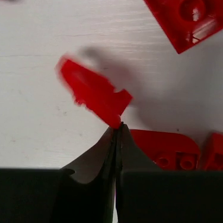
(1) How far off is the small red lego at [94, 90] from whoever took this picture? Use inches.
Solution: Its depth is about 5.2 inches.
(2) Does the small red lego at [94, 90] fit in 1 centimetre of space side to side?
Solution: nope
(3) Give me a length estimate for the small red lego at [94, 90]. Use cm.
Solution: I make the small red lego at [94, 90] about 4.4 centimetres.
